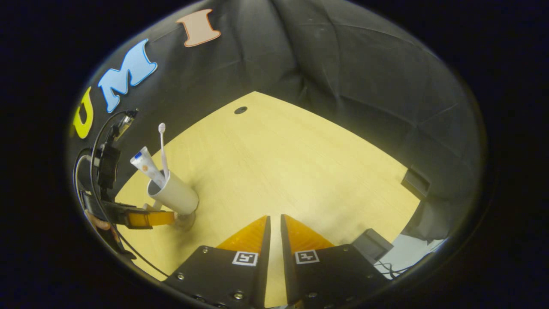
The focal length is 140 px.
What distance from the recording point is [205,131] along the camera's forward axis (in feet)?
1.53

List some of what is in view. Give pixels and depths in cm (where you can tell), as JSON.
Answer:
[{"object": "black box", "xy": [415, 182]}, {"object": "cup", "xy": [176, 198], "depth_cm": 20.0}, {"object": "white sheet", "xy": [407, 253]}]

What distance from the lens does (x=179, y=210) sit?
0.21 m

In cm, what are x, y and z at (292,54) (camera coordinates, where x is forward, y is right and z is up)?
(46.1, 8.0, 54.5)

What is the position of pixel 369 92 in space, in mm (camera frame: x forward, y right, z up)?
(308, 294, 234)

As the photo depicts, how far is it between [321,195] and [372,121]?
14.47 inches

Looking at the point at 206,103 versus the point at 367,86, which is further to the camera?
the point at 206,103

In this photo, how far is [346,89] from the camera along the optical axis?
37.7 centimetres

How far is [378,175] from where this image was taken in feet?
0.67

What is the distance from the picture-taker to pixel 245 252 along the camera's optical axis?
0.217 feet

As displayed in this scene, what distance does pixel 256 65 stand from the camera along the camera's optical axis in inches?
19.99

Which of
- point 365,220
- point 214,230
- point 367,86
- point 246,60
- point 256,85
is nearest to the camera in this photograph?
point 365,220

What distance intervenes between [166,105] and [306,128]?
0.58m

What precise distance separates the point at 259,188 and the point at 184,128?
553 millimetres

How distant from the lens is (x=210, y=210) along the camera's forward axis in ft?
0.79

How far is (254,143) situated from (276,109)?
18.3 centimetres

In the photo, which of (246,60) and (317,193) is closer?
(317,193)

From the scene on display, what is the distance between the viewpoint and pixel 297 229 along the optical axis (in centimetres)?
10.5
